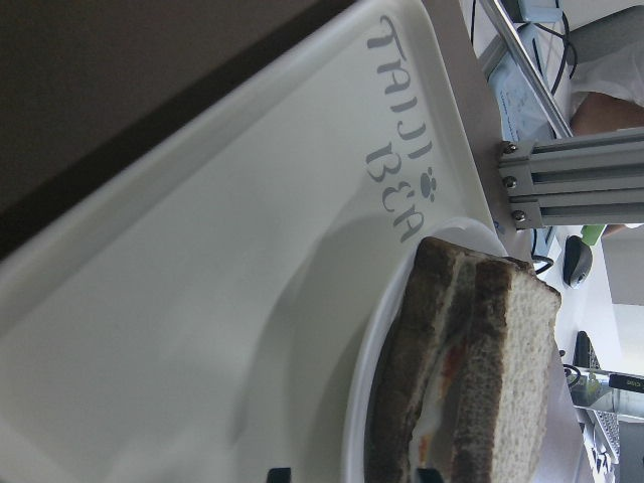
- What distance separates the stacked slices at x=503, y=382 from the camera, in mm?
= 187
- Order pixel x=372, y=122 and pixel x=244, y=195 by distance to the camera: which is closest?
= pixel x=244, y=195
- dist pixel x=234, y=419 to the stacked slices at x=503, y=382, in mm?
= 106
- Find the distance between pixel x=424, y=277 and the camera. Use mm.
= 212
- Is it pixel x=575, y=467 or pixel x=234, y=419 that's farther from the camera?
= pixel x=575, y=467
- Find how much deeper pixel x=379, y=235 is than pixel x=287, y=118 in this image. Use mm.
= 50
